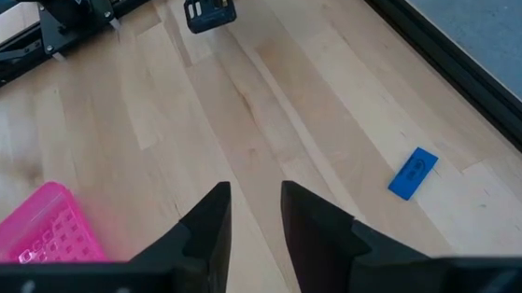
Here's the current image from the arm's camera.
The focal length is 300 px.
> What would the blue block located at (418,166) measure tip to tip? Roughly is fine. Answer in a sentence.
I'd say 2 in.
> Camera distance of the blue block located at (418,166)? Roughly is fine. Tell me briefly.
Looks like 11 in.
